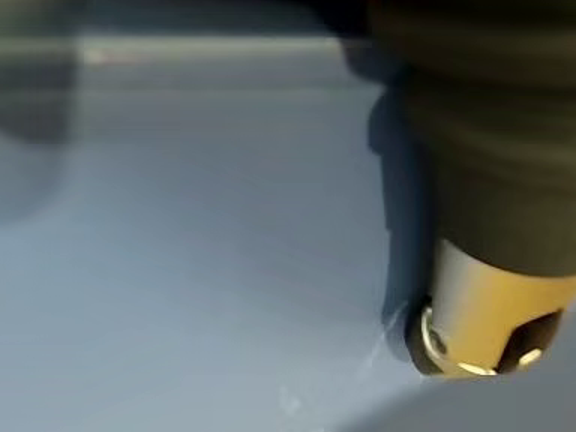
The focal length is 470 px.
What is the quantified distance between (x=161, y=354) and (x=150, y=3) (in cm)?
5.3

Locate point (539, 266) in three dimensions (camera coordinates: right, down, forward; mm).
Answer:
(38, 8, 72)

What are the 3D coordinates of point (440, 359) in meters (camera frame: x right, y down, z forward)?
(0.030, 0.029, 0.092)

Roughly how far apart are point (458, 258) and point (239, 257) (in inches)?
1.46

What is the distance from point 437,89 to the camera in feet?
0.215

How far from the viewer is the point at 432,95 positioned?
0.066 metres

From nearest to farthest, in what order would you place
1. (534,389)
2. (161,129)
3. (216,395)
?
(161,129)
(216,395)
(534,389)

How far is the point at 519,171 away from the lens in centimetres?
6.2

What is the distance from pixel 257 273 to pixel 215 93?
0.100ft

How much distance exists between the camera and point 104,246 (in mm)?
66

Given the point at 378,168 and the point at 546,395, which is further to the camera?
the point at 546,395

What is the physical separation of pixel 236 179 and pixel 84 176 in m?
0.020

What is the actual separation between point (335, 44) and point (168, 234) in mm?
36

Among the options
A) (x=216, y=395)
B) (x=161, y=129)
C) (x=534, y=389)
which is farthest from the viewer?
(x=534, y=389)

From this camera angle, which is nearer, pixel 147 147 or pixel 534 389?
pixel 147 147

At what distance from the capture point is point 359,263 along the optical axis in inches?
3.37

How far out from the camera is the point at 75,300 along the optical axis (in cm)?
6.8

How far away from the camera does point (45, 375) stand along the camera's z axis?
7.0cm

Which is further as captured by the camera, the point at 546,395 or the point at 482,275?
the point at 546,395

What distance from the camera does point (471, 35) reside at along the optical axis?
0.056m

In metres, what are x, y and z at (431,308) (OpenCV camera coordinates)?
(0.028, 0.018, 0.092)

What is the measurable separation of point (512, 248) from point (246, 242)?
4.1cm

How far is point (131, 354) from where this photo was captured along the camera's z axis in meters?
0.075
